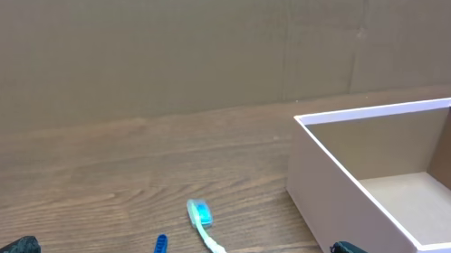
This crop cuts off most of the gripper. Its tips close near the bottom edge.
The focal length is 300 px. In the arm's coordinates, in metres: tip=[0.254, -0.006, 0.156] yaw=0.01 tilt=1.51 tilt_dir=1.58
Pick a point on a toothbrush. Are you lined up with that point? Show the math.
Toothbrush: at (215, 248)
Where the gripper would land if lowered vertically: below the image
Gap right in the image ≈ 0.016 m
Gap up in the image ≈ 0.136 m
Image right, in the arm's axes = (cos(yaw), sin(yaw)) = (cos(0.01), sin(0.01)) = (1.000, 0.010)
Image up, in the arm's axes = (-sin(yaw), cos(yaw)) = (-0.010, 1.000)
Move = gap right × image right + gap up × image up = 0.016 × (1.000, 0.010) + 0.136 × (-0.010, 1.000) = (0.015, 0.136) m
Target = tip + move = (0.254, -0.006) + (0.015, 0.136) = (0.269, 0.130) m
Distance to move = √(0.015² + 0.136²) = 0.137 m
Lined up (within 0.02 m)? 0.137 ≥ 0.02, so no
